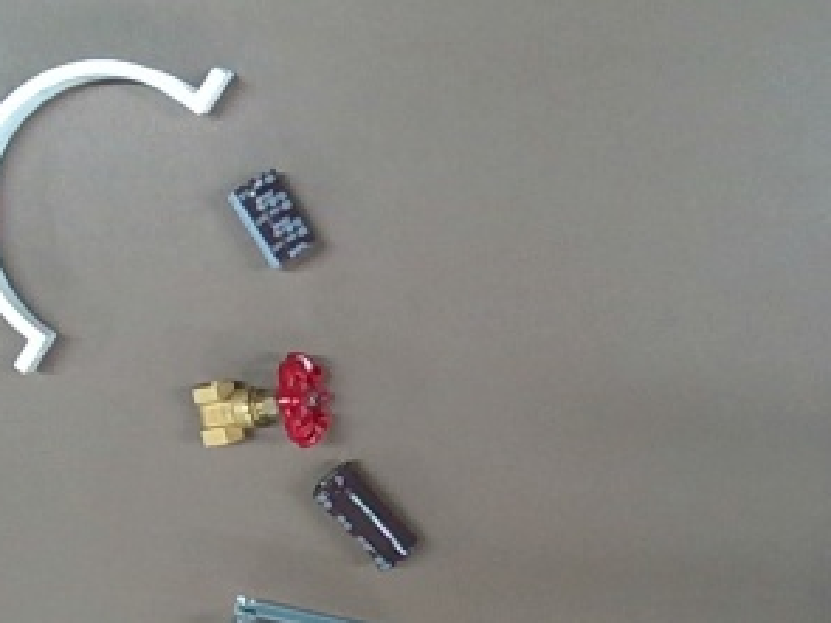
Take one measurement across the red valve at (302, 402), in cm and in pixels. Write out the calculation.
True span ≈ 5.2 cm
Edges: (296, 352), (309, 447)
Span in pixels = √((309 - 296)² + (447 - 352)²) = 96 px
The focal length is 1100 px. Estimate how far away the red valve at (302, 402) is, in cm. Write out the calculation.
Depth = focal length · true span / span in pixels = 1100 · 5.2 / 96 = 59.6 cm
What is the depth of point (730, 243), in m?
0.60
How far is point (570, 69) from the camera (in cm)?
58.9
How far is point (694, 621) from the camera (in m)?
0.65
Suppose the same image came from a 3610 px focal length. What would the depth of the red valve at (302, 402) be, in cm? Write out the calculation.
Depth = focal length · true span / span in pixels = 3610 · 5.2 / 96 = 195.5 cm
